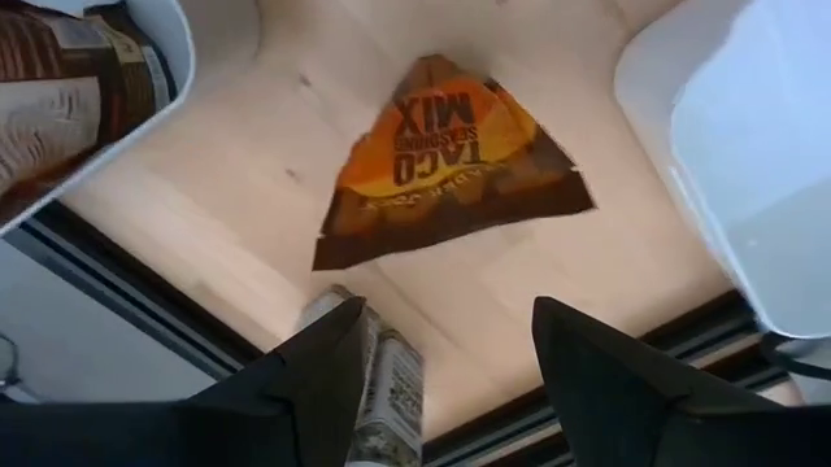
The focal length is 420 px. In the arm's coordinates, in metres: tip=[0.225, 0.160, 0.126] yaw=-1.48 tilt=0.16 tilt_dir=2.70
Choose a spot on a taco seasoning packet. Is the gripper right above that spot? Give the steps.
Taco seasoning packet: pixel (457, 169)
Spot straight below the gripper: (458, 158)
Error right in the image ≈ -0.001 m
Error up in the image ≈ 0.024 m, ignoring height (the point only appears below the landing spot because of the viewpoint)
Image right, in the arm's axes = (cos(yaw), sin(yaw)) = (cos(-1.48), sin(-1.48)) = (0.091, -0.996)
Image up, in the arm's axes = (-sin(yaw), cos(yaw)) = (0.996, 0.091)
Move = error right × image right + error up × image up = -0.001 × (0.091, -0.996) + 0.024 × (0.996, 0.091) = (0.024, 0.003) m
Goal = tip + move = (0.225, 0.160) + (0.024, 0.003) = (0.249, 0.163) m
Length of the move = √(0.024² + 0.003²) = 0.024 m
Lined up (within 0.02 m)? 0.024 ≥ 0.02, so no
